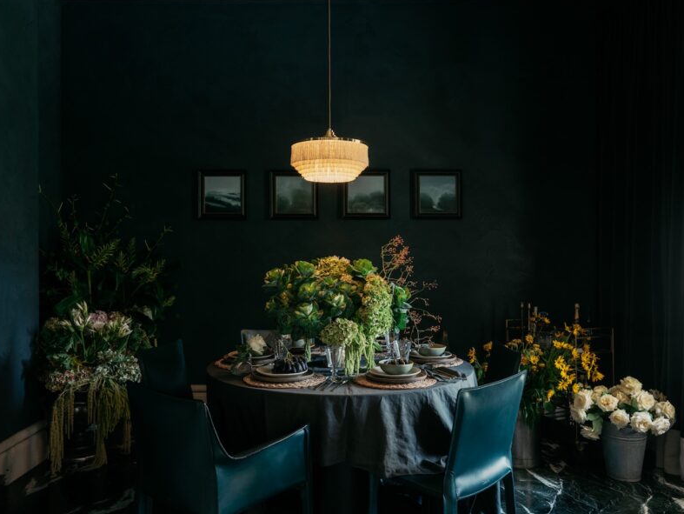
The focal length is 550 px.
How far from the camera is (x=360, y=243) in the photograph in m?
4.42

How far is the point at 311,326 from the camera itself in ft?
7.95

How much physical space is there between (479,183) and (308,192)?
138cm

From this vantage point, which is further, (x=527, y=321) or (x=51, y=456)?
(x=527, y=321)

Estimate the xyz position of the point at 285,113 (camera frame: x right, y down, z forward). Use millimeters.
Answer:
(-457, -1159, 4441)

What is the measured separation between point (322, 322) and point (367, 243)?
2.04 m

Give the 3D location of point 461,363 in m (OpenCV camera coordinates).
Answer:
(0.62, 0.55, 2.85)

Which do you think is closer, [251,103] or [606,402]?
[606,402]

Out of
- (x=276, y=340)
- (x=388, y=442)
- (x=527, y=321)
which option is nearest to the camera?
(x=388, y=442)

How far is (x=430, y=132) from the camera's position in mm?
4420

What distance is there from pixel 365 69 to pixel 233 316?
226 centimetres

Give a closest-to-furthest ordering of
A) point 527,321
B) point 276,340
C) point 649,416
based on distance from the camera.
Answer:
1. point 276,340
2. point 649,416
3. point 527,321

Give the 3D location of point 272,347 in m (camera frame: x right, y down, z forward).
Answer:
(-0.38, 0.49, 2.97)

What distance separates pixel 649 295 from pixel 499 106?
1.82 m

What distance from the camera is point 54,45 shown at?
14.2ft

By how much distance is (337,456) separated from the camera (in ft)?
7.19

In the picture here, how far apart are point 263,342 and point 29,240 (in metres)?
1.79

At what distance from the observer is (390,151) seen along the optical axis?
4.42 m

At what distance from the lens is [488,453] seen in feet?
6.99

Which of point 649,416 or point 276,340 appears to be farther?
point 649,416

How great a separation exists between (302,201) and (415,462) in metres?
2.64

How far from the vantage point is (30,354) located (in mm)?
3486

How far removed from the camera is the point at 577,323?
3868mm
